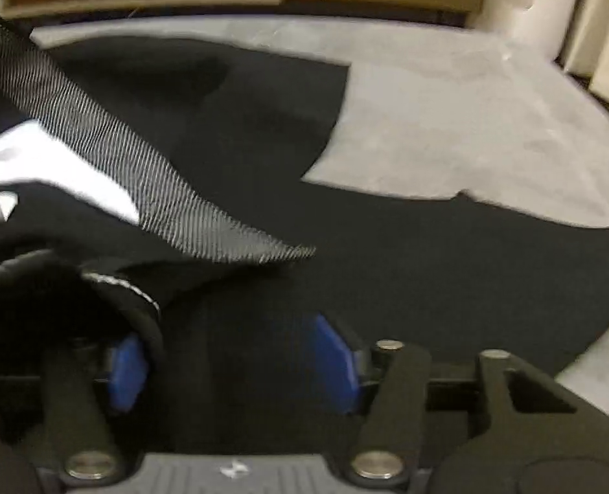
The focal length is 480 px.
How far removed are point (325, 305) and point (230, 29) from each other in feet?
1.157

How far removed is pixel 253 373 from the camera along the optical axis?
0.676 ft

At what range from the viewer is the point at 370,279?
25.2cm

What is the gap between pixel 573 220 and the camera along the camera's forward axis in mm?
316

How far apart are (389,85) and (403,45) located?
0.111 m

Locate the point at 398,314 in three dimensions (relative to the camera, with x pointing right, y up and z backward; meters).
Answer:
(0.046, -0.033, -0.238)

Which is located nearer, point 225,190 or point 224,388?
point 224,388

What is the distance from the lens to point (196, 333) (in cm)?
21.5

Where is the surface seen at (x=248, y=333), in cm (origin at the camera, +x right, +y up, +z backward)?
(-2.5, -3.9, -21.9)

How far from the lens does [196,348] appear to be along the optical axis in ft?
0.689

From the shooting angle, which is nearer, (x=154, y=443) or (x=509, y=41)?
(x=154, y=443)

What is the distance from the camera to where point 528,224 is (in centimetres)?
30.2

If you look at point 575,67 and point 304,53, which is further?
point 575,67

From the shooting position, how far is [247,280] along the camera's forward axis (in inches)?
9.48

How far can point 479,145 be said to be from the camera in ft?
1.198

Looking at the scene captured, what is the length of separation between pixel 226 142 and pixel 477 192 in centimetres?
17.3

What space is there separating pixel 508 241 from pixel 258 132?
0.180 meters

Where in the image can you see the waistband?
(25, 289)
